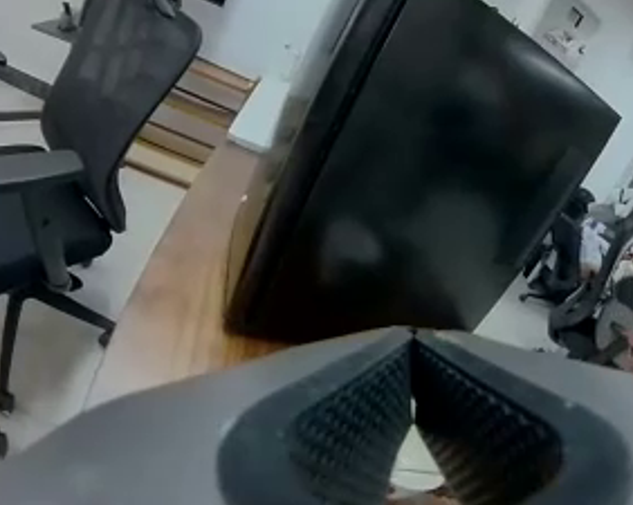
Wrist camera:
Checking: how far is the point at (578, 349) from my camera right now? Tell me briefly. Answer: Along the camera's viewing axis, the point at (578, 349) is 52.5 in out.
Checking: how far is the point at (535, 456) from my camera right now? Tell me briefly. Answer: Along the camera's viewing axis, the point at (535, 456) is 2.4 in out.
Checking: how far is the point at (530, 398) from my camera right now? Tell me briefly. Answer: Along the camera's viewing axis, the point at (530, 398) is 2.6 in out.
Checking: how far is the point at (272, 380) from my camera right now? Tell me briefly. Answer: Along the camera's viewing axis, the point at (272, 380) is 3.4 in out.
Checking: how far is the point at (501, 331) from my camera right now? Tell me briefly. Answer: Along the camera's viewing axis, the point at (501, 331) is 79.2 in out.
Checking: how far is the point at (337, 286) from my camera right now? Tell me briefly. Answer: Along the camera's viewing axis, the point at (337, 286) is 17.0 in out.
